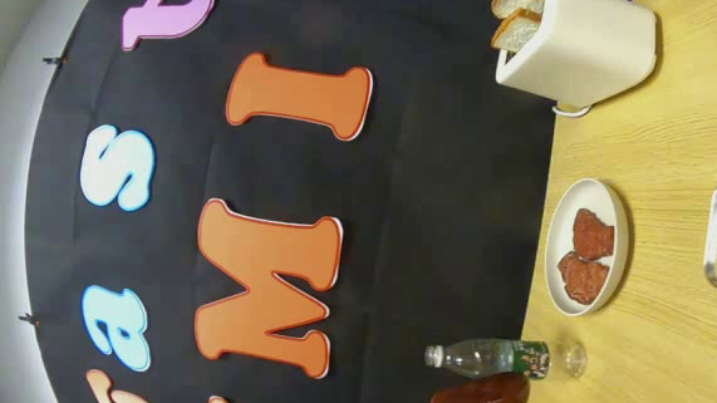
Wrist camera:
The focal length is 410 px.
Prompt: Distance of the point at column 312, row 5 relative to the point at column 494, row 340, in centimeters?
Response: About 80.3 centimeters.

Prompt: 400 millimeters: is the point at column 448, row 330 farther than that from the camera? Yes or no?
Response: yes

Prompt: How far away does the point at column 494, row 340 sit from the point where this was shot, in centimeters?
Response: 45.5 centimeters or so.

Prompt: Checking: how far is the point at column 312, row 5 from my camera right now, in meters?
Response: 0.782 meters.

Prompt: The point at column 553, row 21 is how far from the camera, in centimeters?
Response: Around 35.5 centimeters.

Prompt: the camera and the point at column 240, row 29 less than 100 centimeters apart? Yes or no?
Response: yes

